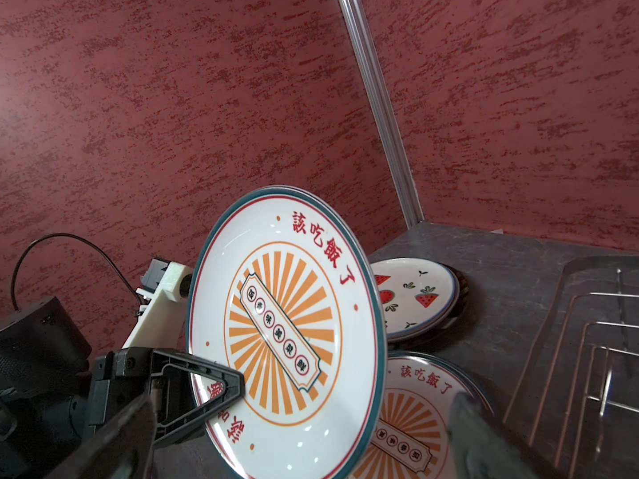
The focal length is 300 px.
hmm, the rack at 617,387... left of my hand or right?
right

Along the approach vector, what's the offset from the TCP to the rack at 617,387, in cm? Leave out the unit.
12.9

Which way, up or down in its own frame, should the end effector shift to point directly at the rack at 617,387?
down

